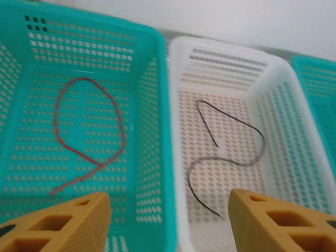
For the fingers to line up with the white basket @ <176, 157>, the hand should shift 0.011 m to the right.
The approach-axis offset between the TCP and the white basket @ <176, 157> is 0.147 m.
